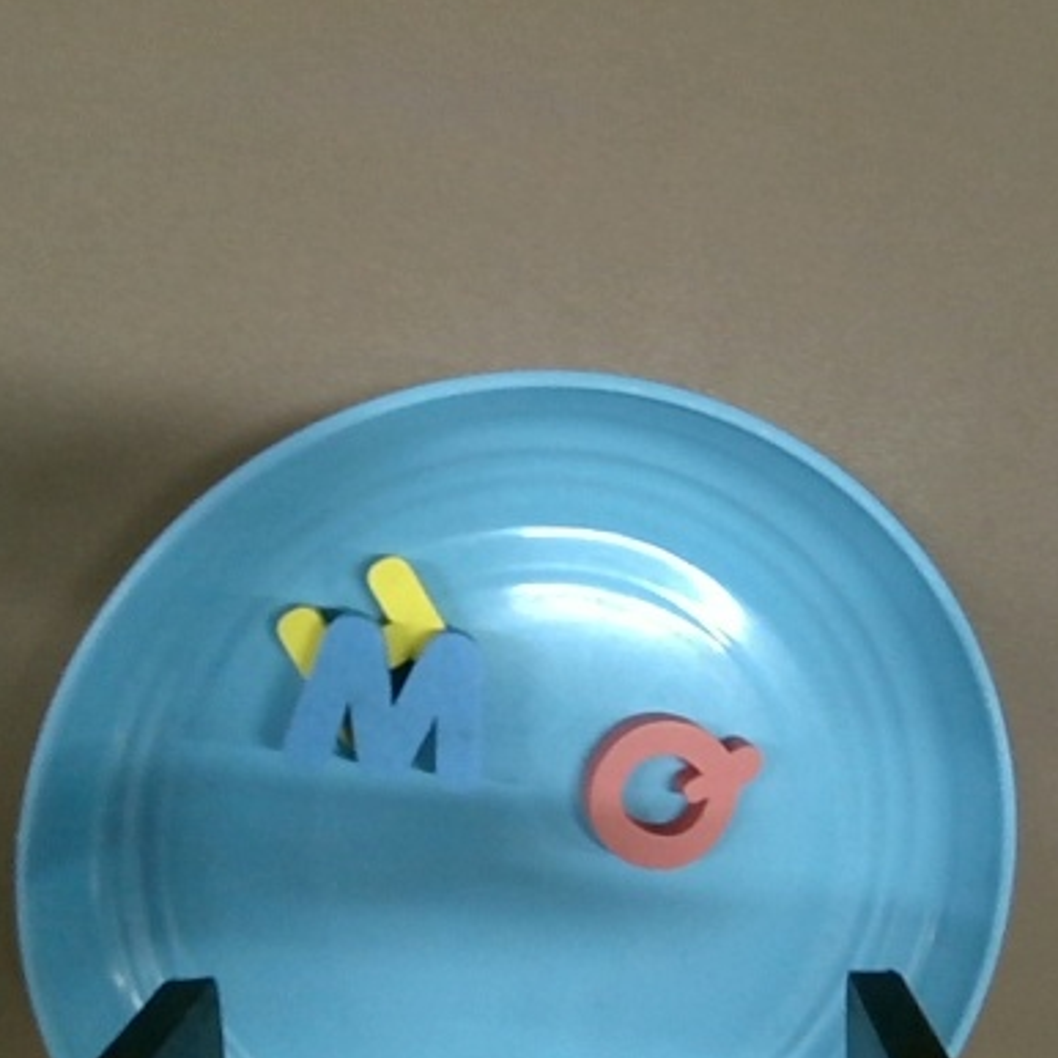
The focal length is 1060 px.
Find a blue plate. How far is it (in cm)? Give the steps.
Pixel: (927, 653)
Endpoints: (23, 814), (1015, 814)
Span in the image = 1015 - 23 = 992 px
Physical span ≈ 19.3 cm
Distance from the camera = focal length * physical span / span in the image = 1060 * 19.3 / 992 = 20.6 cm
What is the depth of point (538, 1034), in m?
0.232
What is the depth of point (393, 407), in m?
0.191
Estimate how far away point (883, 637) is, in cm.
22.8
